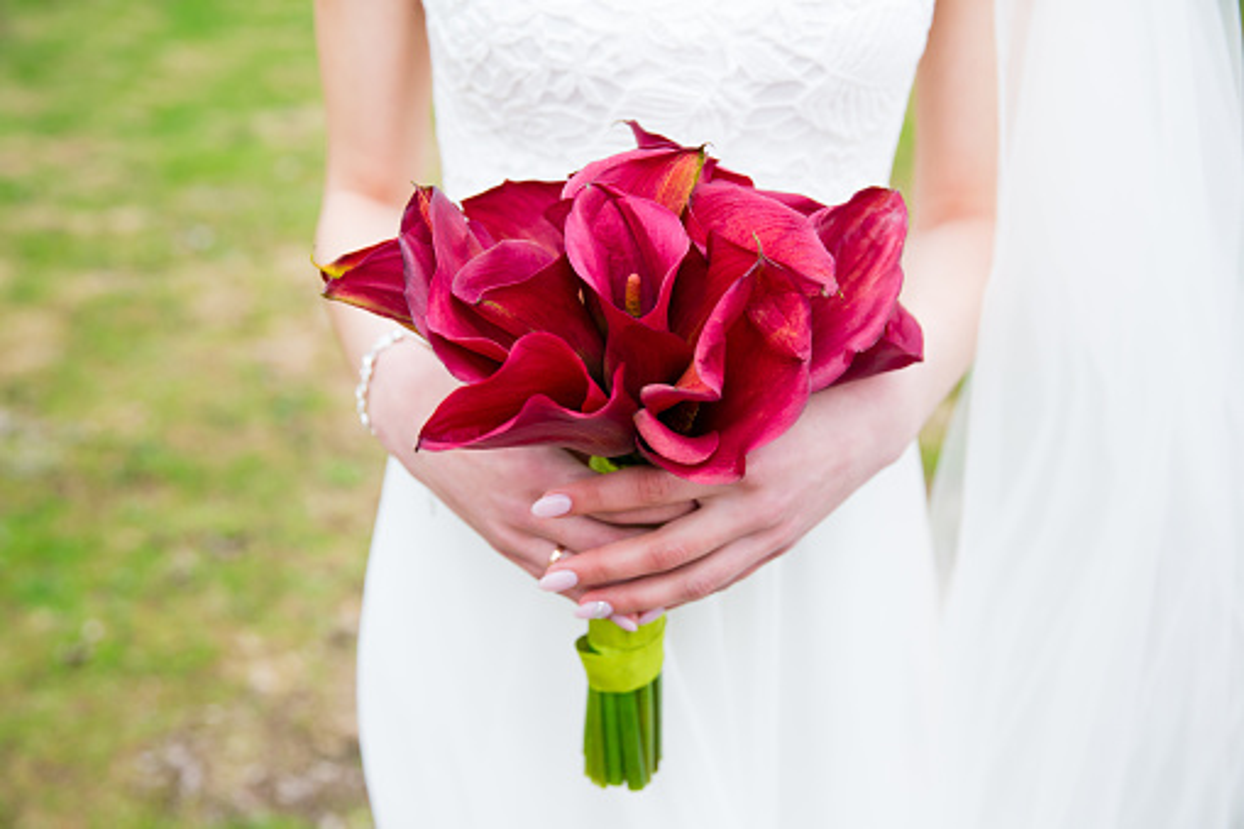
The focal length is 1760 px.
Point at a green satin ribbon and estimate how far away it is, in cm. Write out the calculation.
Position in the image: (622, 656)
Endpoints: (582, 661), (663, 649)
Span in pixels = √((663 − 582)² + (661 − 649)²) = 82 px
Physical span ≈ 4.1 cm
Distance from the camera = focal length × physical span / span in pixels = 1760 × 4.1 / 82 = 88.0 cm
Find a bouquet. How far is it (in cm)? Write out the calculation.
Position in the image: (639, 338)
Endpoints: (419, 446), (893, 191)
Span in pixels = √((893 − 419)² + (446 − 191)²) = 538 px
Physical span ≈ 22.8 cm
Distance from the camera = focal length × physical span / span in pixels = 1760 × 22.8 / 538 = 74.6 cm
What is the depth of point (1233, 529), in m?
0.953
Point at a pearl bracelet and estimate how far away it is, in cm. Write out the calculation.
Position in the image: (370, 370)
Endpoints: (360, 421), (397, 328)
Span in pixels = √((397 − 360)² + (421 − 328)²) = 100 px
Physical span ≈ 5.5 cm
Distance from the camera = focal length × physical span / span in pixels = 1760 × 5.5 / 100 = 96.8 cm
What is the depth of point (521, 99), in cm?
98.8
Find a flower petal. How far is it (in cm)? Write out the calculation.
Position in the image: (746, 375)
Endpoints: (702, 482), (788, 275)
Span in pixels = √((788 − 702)² + (482 − 275)²) = 224 px
Physical span ≈ 9.3 cm
Distance from the camera = focal length × physical span / span in pixels = 1760 × 9.3 / 224 = 73.1 cm
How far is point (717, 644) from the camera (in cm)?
100.2
